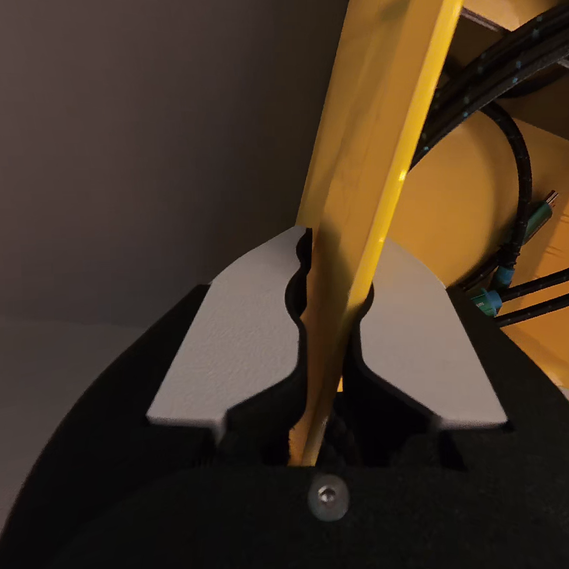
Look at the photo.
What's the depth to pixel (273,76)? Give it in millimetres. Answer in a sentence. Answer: The distance between the lens and pixel (273,76) is 150 millimetres.
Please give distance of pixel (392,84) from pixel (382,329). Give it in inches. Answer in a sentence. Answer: Pixel (392,84) and pixel (382,329) are 2.3 inches apart.
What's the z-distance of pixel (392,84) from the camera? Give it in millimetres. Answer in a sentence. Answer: Pixel (392,84) sits 77 millimetres from the camera.
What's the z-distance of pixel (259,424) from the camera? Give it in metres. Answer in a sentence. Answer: Pixel (259,424) has a depth from the camera of 0.072 metres.
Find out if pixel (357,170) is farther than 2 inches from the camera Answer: yes
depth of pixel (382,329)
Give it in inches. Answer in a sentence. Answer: Looking through the camera, pixel (382,329) is about 3.2 inches away.
